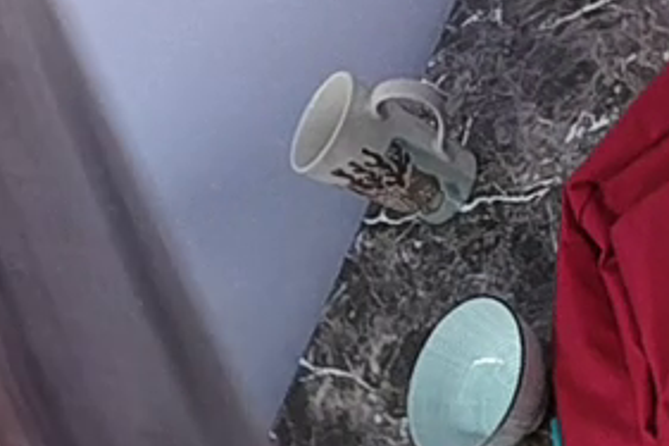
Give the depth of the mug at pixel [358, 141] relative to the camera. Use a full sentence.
The mug at pixel [358, 141] appears at a camera distance of 62.4 centimeters.
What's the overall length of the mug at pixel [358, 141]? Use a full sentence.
Lengthwise, the mug at pixel [358, 141] comes in at around 15.5 centimeters.
